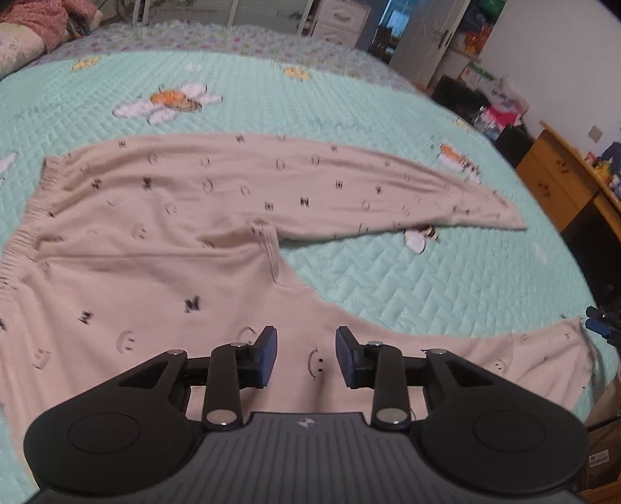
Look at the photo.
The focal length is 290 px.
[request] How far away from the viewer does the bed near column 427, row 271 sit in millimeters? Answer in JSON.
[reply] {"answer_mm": 273}
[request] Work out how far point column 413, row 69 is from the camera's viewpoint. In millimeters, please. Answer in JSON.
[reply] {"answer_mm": 2121}
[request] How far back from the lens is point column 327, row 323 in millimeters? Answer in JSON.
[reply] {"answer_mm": 197}
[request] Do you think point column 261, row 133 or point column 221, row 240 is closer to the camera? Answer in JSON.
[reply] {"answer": "point column 221, row 240"}
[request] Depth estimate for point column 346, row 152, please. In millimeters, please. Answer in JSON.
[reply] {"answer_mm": 368}
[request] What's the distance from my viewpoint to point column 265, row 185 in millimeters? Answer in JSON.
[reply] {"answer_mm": 273}
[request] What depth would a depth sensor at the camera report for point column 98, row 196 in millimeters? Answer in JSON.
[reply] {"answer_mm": 205}
